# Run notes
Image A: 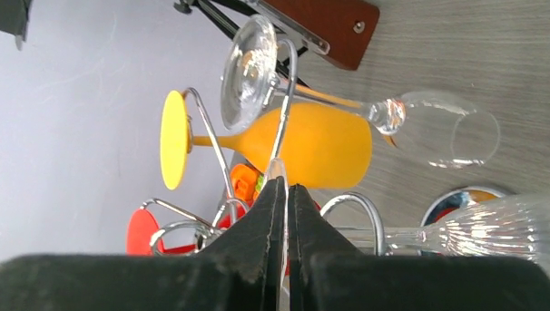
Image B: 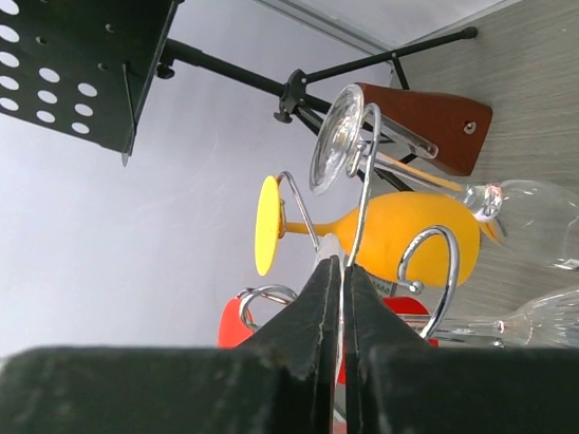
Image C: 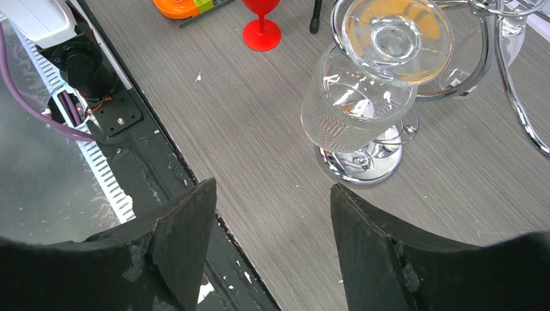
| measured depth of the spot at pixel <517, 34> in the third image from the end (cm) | 43.0 |
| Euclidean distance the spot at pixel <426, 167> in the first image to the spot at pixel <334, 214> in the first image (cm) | 17.8 |
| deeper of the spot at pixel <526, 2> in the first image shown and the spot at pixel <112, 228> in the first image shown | spot at pixel <112, 228> in the first image shown |
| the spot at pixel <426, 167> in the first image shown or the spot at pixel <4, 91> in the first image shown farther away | spot at pixel <4, 91> in the first image shown |
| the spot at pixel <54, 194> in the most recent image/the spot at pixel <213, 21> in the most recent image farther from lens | spot at pixel <213, 21> in the most recent image |
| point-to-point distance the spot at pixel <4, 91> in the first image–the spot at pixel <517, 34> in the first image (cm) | 82.1 |
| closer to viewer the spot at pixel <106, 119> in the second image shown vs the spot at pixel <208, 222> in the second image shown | spot at pixel <106, 119> in the second image shown |
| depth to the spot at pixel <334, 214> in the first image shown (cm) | 62.6 |
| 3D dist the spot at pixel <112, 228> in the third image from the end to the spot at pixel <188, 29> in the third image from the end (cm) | 47.4 |
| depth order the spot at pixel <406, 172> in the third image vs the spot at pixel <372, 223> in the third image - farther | spot at pixel <406, 172> in the third image |
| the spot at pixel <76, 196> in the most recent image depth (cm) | 45.2 |
